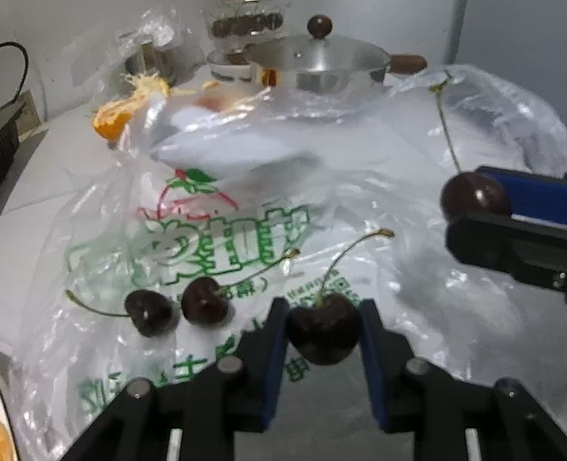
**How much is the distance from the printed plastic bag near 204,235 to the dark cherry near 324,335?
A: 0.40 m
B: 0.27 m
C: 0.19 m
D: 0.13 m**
D

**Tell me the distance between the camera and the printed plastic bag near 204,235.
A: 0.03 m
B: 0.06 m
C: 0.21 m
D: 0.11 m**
C

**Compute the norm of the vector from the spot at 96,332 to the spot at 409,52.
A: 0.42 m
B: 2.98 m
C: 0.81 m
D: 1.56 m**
C

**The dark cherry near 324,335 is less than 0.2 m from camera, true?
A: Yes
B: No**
A

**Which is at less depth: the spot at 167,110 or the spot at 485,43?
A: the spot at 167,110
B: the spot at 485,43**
A

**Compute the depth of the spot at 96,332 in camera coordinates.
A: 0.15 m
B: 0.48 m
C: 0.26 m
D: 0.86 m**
A

